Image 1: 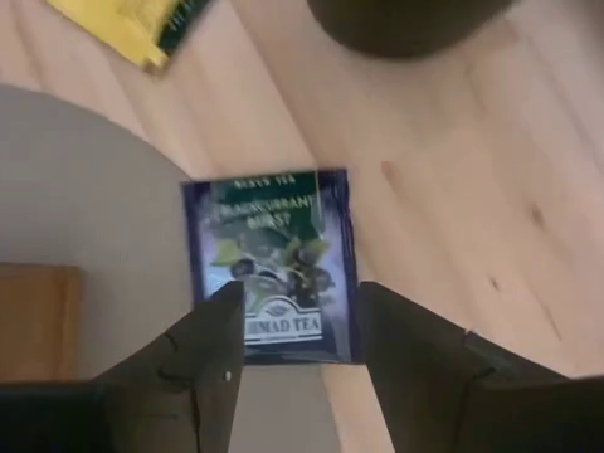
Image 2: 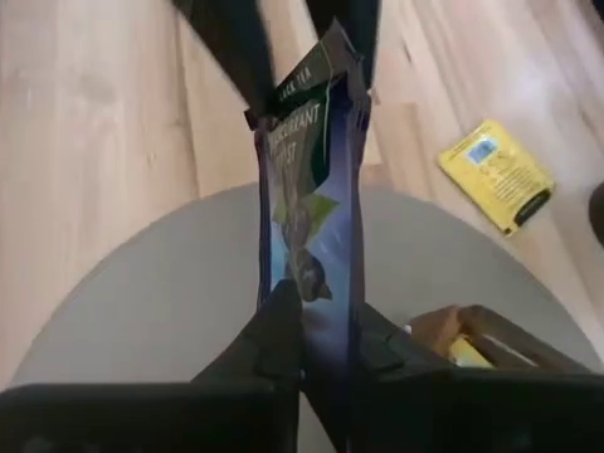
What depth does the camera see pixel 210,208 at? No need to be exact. 0.27 metres
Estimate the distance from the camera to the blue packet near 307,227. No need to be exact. 0.10 metres
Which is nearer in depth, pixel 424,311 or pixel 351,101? pixel 351,101
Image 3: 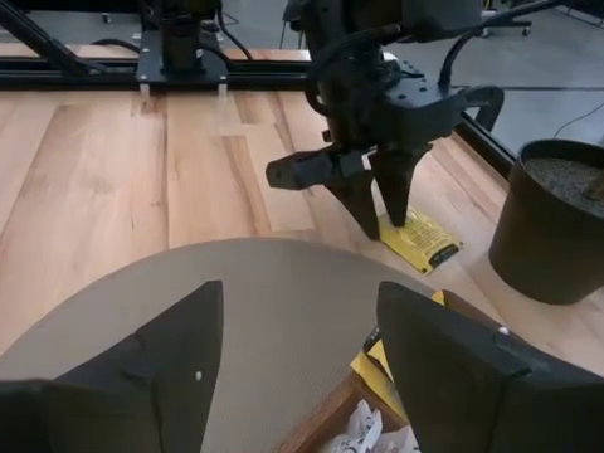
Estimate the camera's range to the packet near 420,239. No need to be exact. 0.39 metres
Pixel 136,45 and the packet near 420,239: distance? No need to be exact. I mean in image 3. 0.56 metres
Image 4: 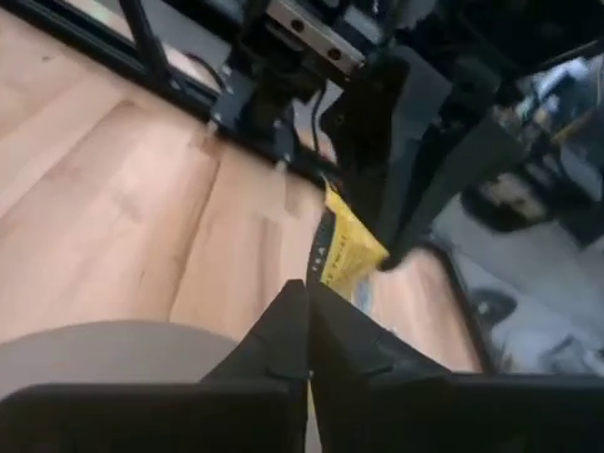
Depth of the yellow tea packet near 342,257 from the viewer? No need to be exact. 0.13 metres
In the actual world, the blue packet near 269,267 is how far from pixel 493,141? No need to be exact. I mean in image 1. 0.10 metres
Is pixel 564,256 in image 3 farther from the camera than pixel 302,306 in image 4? yes
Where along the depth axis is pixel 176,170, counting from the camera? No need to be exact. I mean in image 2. 0.28 metres
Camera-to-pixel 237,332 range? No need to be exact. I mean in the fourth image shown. 0.33 metres
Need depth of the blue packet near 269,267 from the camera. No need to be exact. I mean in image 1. 0.16 metres
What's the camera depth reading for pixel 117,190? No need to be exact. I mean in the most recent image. 0.36 metres
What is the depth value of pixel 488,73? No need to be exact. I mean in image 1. 0.17 metres
